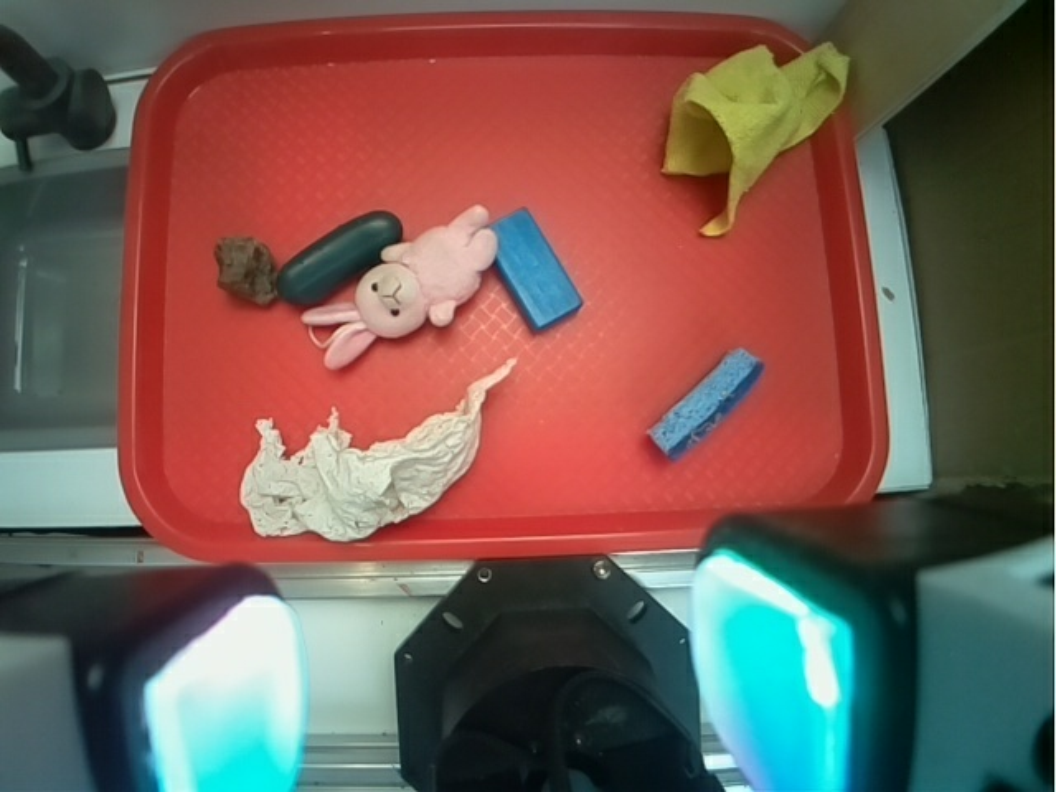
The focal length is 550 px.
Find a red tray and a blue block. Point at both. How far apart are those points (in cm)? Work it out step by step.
Red tray: pixel (495, 99), depth ≈ 31.1 cm
Blue block: pixel (538, 268), depth ≈ 29.1 cm
Difference in the image plane ≈ 10.7 cm
Depth difference = 31.1 - 29.1 = 2.0 cm
Straight-line distance = √(difference in the image plane² + depth difference²) = √(10.7² + 2.0²) = 10.9 cm
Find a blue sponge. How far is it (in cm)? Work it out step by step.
Pixel: (707, 401)
Edges: (660, 450), (753, 357)
Size in the image = √((753 - 660)² + (450 - 357)²) = 132 px
Physical size ≈ 6.9 cm
Depth = focal length · physical size / size in the image = 550 · 6.9 / 132 = 28.8 cm
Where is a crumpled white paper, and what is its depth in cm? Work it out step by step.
Pixel: (363, 471)
Edges: (239, 497), (478, 439)
Size in the image = √((478 - 239)² + (497 - 439)²) = 246 px
Physical size ≈ 13.0 cm
Depth = focal length · physical size / size in the image = 550 · 13.0 / 246 = 29.1 cm
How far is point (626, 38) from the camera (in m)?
0.304
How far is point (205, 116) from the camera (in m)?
0.304
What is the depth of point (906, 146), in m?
0.300
